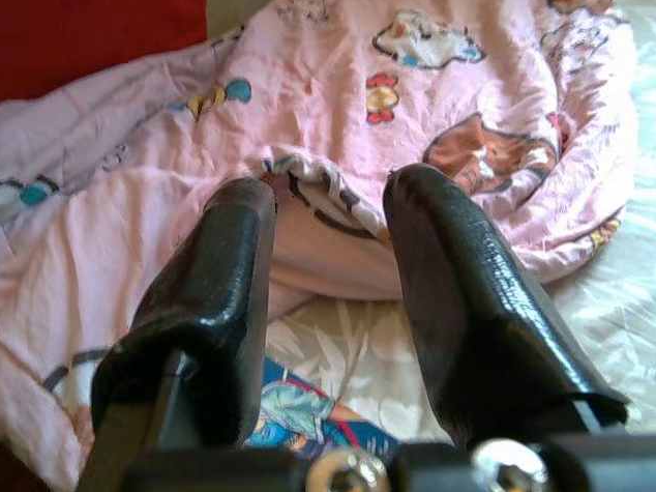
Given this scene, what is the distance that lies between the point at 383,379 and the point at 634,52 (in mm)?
701

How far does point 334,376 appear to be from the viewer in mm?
391

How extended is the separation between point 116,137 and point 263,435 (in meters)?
0.448

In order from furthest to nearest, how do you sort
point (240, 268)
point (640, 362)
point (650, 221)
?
1. point (650, 221)
2. point (640, 362)
3. point (240, 268)

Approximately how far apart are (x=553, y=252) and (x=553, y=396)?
403 millimetres

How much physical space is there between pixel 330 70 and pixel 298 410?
515 millimetres

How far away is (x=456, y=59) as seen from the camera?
70.2cm

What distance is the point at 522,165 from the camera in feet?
1.696

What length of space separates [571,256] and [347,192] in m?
0.239

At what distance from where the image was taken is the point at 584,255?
43.0 centimetres

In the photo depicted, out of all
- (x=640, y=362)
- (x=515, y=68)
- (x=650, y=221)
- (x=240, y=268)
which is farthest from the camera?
(x=515, y=68)

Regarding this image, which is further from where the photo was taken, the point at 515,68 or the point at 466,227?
the point at 515,68

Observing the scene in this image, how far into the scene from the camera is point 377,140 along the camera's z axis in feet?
1.874

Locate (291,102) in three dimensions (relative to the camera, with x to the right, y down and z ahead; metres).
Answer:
(-0.055, -0.213, 0.617)

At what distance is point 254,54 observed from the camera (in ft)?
2.164

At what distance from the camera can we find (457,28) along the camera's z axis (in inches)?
30.06

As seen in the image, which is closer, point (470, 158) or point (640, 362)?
point (640, 362)

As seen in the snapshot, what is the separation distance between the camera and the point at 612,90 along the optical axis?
0.599 metres

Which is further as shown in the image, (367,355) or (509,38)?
(509,38)

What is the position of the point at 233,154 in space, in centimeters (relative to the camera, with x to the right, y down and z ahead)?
(-12.5, -12.0, 54.7)

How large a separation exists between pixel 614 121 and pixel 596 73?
0.119 m

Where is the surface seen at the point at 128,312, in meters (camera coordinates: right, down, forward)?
(-0.179, 0.060, 0.374)

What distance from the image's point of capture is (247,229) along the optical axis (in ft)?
0.240
